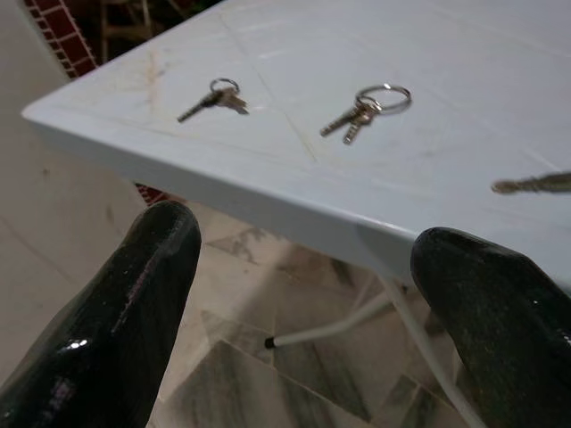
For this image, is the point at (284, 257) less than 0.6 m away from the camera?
nope
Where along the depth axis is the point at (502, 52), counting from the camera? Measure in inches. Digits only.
12.5
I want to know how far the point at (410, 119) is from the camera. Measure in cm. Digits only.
26.2
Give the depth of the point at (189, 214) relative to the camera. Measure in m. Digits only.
0.096
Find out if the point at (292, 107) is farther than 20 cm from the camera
yep
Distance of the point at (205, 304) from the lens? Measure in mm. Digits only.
1028
